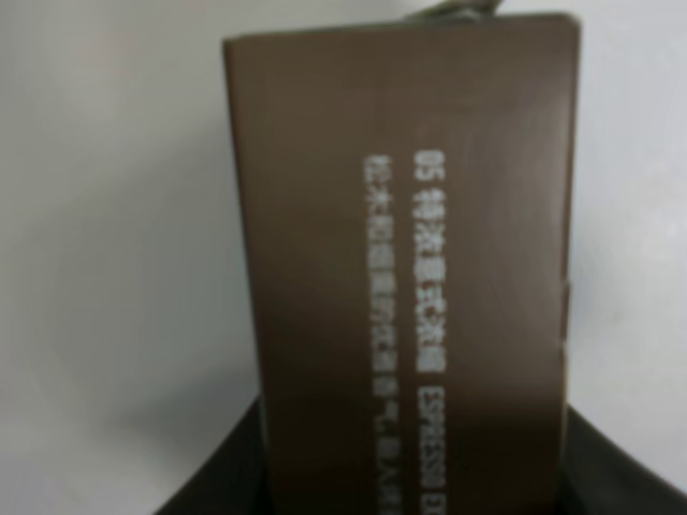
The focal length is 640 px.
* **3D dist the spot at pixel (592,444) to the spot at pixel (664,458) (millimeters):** 73
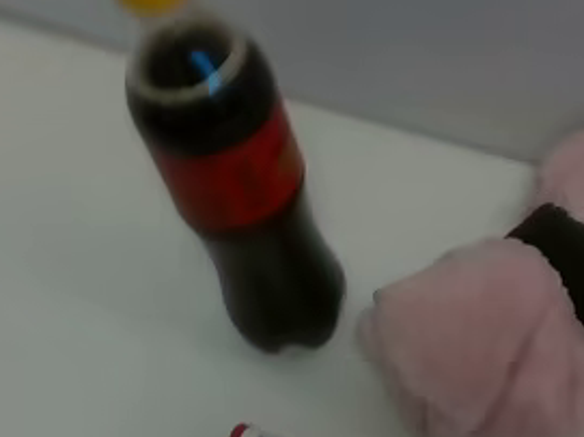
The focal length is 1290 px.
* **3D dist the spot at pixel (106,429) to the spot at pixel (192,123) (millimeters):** 209
